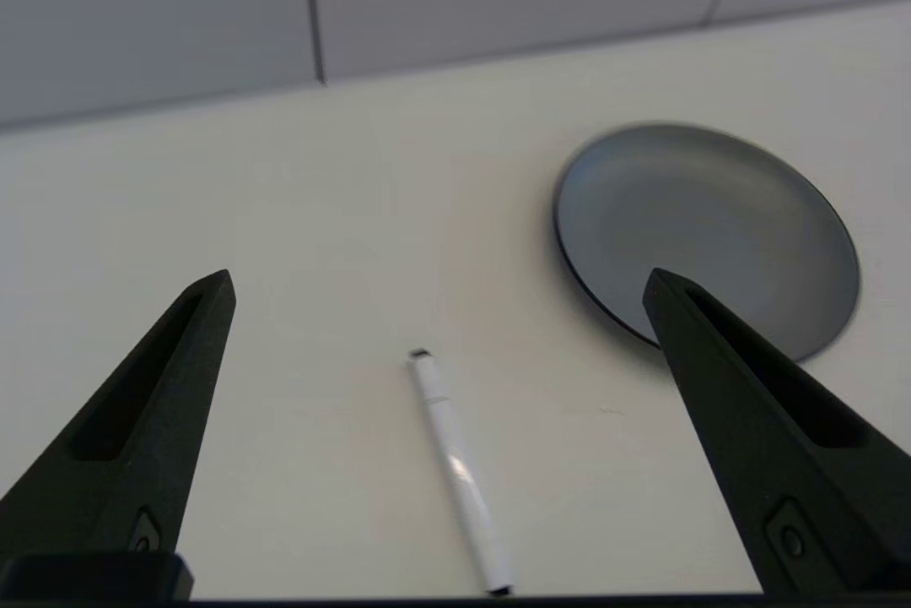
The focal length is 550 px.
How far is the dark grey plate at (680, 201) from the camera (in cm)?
41.3
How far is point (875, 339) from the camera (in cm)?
39.3
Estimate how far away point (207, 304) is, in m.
0.10
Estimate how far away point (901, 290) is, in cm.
41.4
